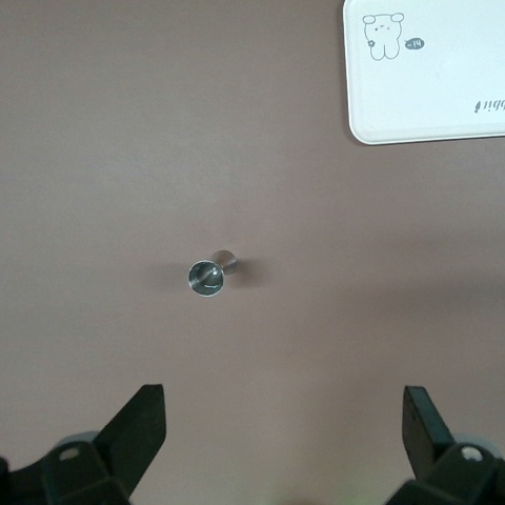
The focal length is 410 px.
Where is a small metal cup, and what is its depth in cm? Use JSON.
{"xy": [206, 274], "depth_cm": 53.7}
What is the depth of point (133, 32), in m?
0.590
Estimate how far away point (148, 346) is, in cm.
66.1
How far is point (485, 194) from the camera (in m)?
0.627
